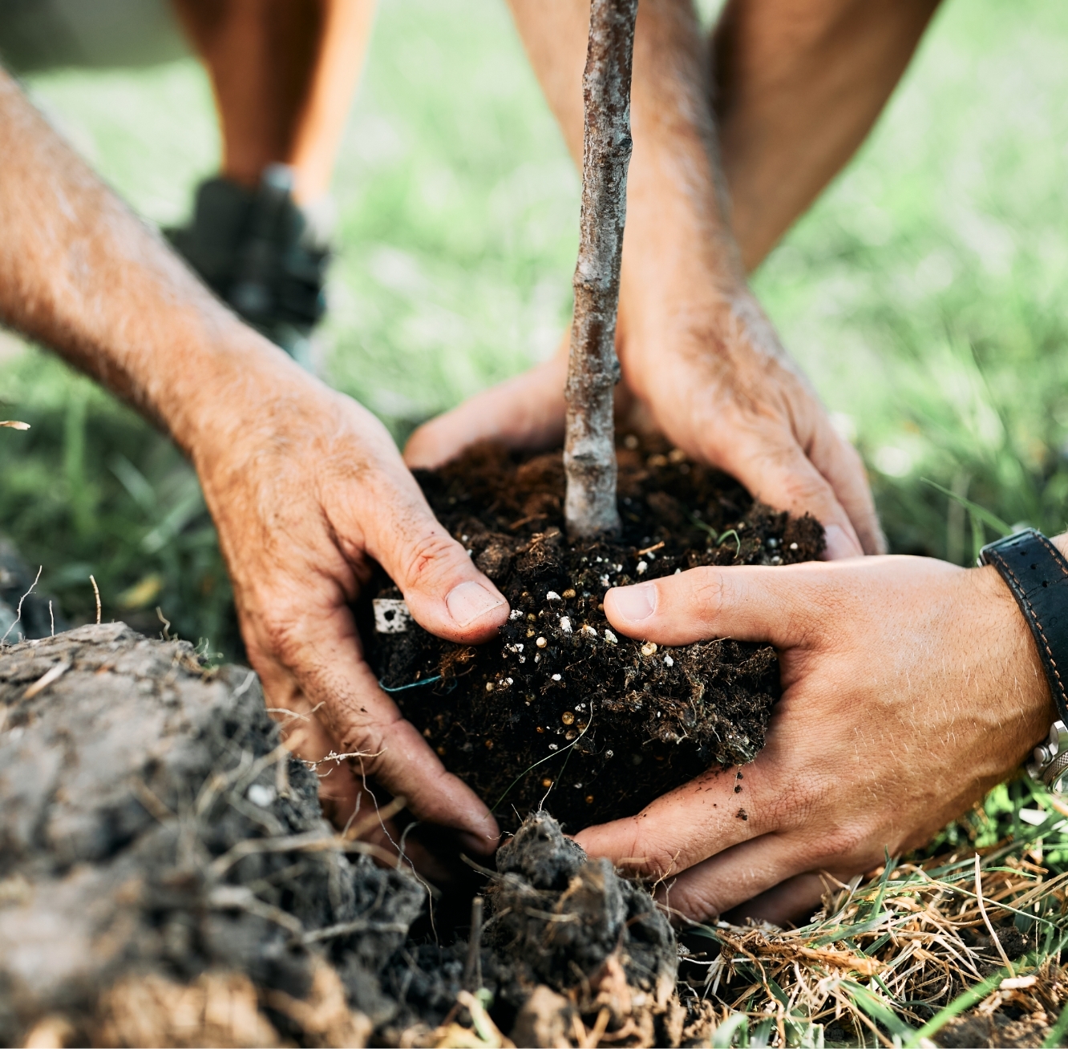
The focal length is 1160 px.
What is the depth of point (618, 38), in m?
0.305
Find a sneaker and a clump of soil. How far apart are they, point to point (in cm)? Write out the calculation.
Sneaker: at (260, 256), depth ≈ 67.1 cm
Clump of soil: at (567, 644), depth ≈ 35.0 cm
Gap in the image plane ≈ 25.5 cm
Depth gap = 67.1 - 35.0 = 32.1 cm
Total distance = √(gap in the image plane² + depth gap²) = √(25.5² + 32.1²) = 41.0 cm
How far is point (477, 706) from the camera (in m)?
0.361
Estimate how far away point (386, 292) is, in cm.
76.2
